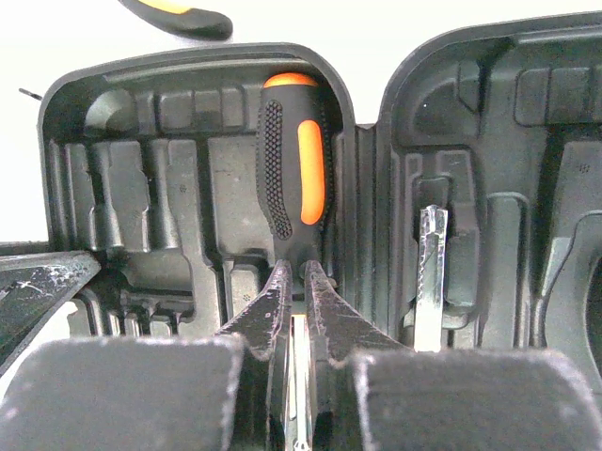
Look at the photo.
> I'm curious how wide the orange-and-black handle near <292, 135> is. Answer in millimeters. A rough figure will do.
25 mm.
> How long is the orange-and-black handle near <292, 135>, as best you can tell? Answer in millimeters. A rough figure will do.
70 mm.
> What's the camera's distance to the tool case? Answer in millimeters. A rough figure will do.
131 mm.
